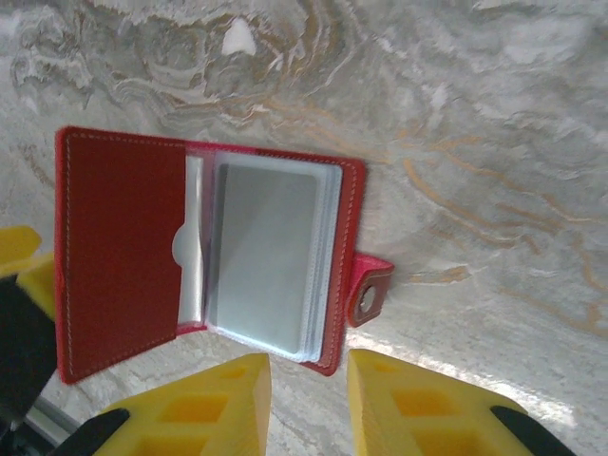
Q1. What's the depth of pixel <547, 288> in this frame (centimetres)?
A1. 13.4 centimetres

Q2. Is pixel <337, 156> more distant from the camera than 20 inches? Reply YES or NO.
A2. NO

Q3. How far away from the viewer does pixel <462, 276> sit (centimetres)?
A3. 14.8 centimetres

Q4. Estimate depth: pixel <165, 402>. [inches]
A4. 2.7 inches

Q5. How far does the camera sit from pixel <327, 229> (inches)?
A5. 6.6 inches

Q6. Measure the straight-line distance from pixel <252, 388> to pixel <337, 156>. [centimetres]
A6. 11.8 centimetres

